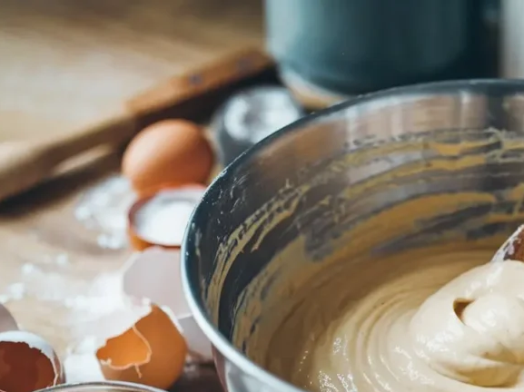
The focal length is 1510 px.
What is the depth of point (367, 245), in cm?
74.9
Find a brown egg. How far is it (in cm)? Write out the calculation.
Position in the image: (168, 156)
Edges: (120, 170), (211, 144)
Span in the image = √((211 - 120)² + (170 - 144)²) = 95 px
Actual span ≈ 5.1 cm
Depth = focal length × actual span / span in the image = 1510 × 5.1 / 95 = 81.1 cm
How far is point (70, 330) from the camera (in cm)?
72.4
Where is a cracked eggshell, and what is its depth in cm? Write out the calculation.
Position in the image: (166, 293)
Edges: (139, 252), (210, 360)
Span in the image = √((210 - 139)² + (360 - 252)²) = 129 px
Actual span ≈ 6.3 cm
Depth = focal length × actual span / span in the image = 1510 × 6.3 / 129 = 73.7 cm
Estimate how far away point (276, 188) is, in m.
0.688
